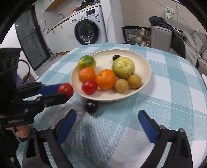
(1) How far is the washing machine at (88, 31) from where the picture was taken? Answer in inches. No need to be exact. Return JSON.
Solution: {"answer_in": 45}
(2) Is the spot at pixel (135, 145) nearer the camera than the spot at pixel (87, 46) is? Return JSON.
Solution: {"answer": true}
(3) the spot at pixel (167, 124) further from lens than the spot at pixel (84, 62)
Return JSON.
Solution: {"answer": false}
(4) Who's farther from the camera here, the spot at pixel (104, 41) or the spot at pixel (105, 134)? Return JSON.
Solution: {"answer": "spot at pixel (104, 41)"}
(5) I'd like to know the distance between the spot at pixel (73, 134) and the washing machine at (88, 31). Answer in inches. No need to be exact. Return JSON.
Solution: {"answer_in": 62}
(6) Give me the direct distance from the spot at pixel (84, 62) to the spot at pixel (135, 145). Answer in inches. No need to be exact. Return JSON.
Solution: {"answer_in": 8}
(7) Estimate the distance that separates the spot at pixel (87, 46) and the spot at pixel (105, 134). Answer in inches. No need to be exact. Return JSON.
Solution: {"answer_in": 17}
